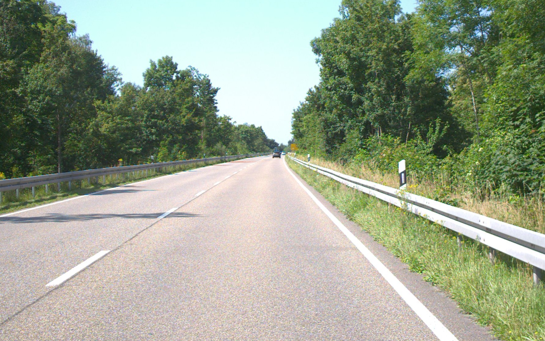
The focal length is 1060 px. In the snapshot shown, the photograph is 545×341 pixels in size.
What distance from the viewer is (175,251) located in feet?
52.6

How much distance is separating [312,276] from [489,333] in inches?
165

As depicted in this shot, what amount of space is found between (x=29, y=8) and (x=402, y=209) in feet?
212

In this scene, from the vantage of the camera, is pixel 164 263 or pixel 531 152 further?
pixel 531 152

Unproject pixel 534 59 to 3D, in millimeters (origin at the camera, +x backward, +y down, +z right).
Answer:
(-21251, -2211, 5246)

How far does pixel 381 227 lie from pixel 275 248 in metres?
2.79

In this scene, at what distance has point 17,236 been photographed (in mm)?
19001

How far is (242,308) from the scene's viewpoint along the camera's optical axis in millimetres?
10298

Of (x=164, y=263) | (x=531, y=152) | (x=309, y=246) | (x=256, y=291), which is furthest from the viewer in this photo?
(x=531, y=152)

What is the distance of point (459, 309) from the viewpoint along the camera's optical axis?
33.7 ft

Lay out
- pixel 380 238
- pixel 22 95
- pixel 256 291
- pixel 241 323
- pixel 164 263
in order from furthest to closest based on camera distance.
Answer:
1. pixel 22 95
2. pixel 380 238
3. pixel 164 263
4. pixel 256 291
5. pixel 241 323

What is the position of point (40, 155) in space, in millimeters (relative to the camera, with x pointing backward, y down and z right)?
(-51841, -715, -11313)

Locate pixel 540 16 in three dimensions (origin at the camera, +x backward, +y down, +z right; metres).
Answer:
(-19.44, -2.81, 4.91)

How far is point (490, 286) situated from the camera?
394 inches

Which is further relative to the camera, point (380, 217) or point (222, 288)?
point (380, 217)

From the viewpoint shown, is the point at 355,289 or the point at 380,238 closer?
the point at 355,289

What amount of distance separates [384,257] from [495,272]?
4.24 metres

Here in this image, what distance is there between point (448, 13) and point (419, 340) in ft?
89.7

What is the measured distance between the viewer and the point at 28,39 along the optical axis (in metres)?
79.1

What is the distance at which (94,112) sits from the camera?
227 feet

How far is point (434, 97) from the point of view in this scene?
56.9 meters

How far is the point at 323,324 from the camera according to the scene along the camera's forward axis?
945 centimetres

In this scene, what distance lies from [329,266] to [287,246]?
2940 mm
